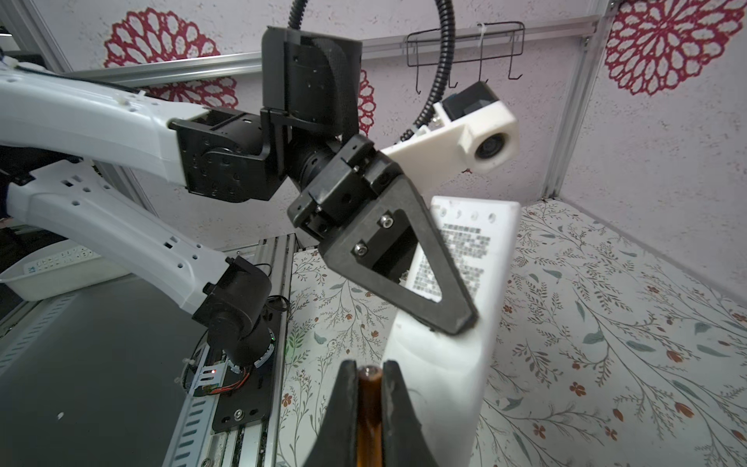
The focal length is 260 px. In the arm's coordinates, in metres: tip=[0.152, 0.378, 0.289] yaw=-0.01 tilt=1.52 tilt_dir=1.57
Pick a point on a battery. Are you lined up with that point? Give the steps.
Battery: at (369, 408)
Spot straight below the gripper: below the image
Offset right in the image ~ 0.000 m
Offset up in the image ~ -0.009 m (measured in the arm's xy plane; from this camera angle, the point appears above the landing spot)
Image right, in the arm's axes = (cos(yaw), sin(yaw)) = (cos(-0.01), sin(-0.01)) = (1.000, -0.010)
Image up, in the arm's axes = (-sin(yaw), cos(yaw)) = (0.010, 1.000)
Move = offset right * image right + offset up * image up = 0.000 * (1.000, -0.010) + (-0.009) * (0.010, 1.000) = (0.000, -0.009) m
Target = tip + move = (0.152, 0.378) + (0.000, -0.009) = (0.152, 0.369) m
Distance to move = sqrt(0.000**2 + (-0.009)**2) = 0.009 m
Lined up (within 0.02 m)? 0.009 < 0.02, so yes
